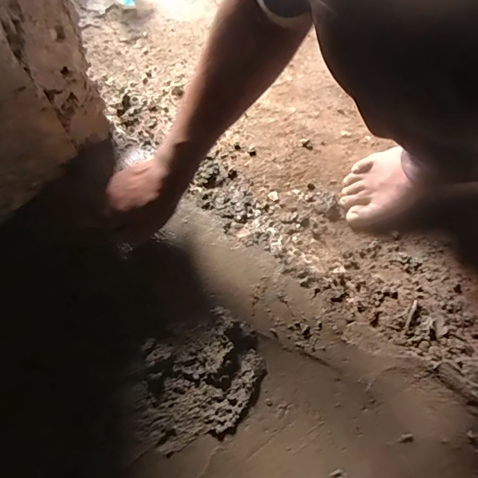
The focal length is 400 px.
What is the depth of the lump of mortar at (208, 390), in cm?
49.3
